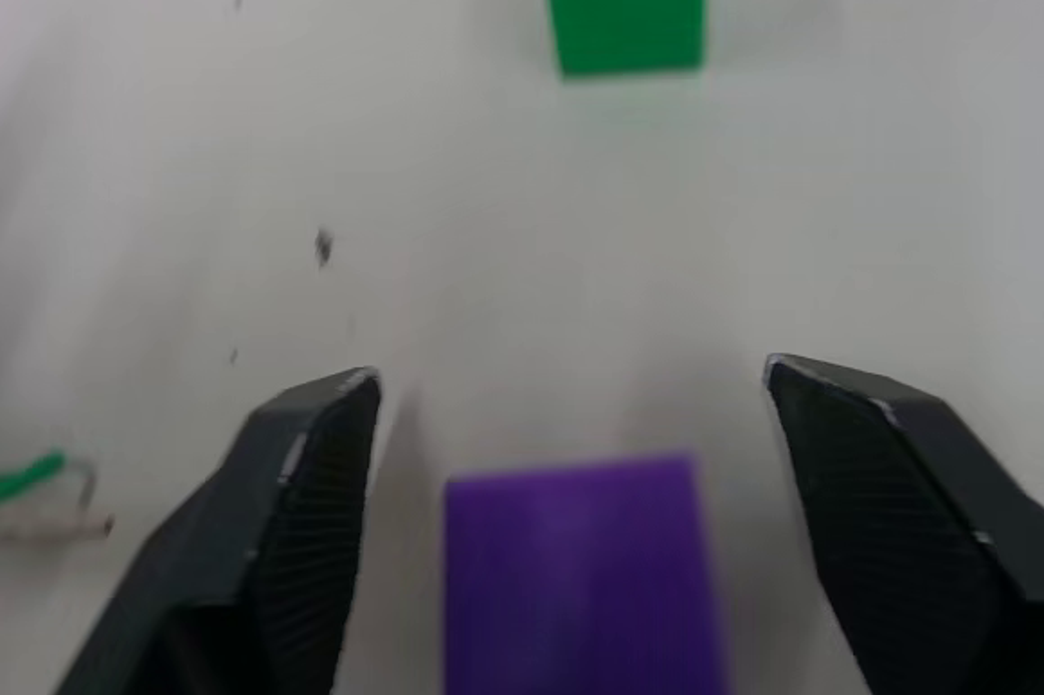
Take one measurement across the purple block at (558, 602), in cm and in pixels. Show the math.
Real span ≈ 3.0 cm
Edges: (446, 605), (714, 599)
Apparent span = √((714 − 446)² + (605 − 599)²) = 268 px
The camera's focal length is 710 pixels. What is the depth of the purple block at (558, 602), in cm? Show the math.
Distance from the camera = focal length × real span / apparent span = 710 × 3.0 / 268 = 7.9 cm
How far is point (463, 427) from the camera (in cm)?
11.0
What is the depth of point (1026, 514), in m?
0.062
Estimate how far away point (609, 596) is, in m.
0.077
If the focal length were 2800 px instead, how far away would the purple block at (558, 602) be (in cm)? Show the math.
Distance from the camera = focal length × real span / apparent span = 2800 × 3.0 / 268 = 31.3 cm
